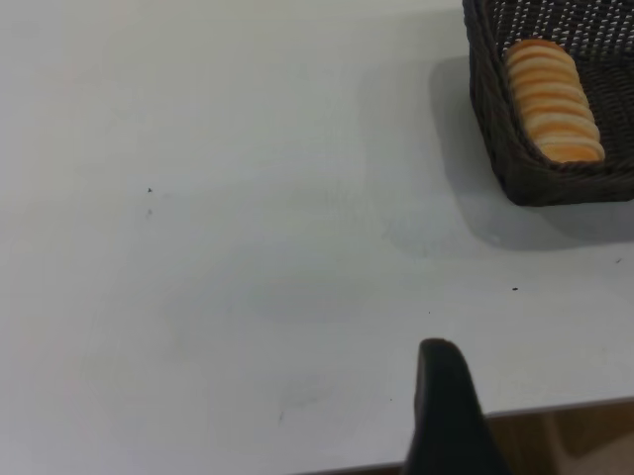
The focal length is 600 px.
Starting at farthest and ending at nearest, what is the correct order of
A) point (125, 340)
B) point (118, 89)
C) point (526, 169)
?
point (118, 89) → point (125, 340) → point (526, 169)

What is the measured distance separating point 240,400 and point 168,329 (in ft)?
0.247

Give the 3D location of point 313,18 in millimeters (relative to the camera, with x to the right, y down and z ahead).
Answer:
(-10, -218, 585)

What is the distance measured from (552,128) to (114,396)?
36.4 cm

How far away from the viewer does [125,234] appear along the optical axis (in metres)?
0.478

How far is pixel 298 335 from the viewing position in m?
0.444

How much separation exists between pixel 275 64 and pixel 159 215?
0.595ft

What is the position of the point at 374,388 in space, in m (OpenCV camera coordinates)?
(0.036, 0.102, 0.428)

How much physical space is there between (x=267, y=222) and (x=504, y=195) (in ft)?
0.642

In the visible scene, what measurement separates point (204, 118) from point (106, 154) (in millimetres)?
87

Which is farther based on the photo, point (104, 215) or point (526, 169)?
point (104, 215)

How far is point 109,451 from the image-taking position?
40.6 cm

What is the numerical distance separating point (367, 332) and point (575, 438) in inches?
6.22

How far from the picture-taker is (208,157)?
512mm

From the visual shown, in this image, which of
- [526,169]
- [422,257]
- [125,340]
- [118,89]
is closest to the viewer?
[526,169]

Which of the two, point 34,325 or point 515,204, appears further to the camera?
point 515,204

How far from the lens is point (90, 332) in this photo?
1.450ft

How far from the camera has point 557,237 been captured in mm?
486

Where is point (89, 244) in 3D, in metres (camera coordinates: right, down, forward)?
(-0.181, 0.000, 0.473)

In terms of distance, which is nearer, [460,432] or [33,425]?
[460,432]

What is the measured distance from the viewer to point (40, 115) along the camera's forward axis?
52.6 centimetres

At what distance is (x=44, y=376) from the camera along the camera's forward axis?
0.427 m

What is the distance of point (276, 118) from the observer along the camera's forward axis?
53.2 cm
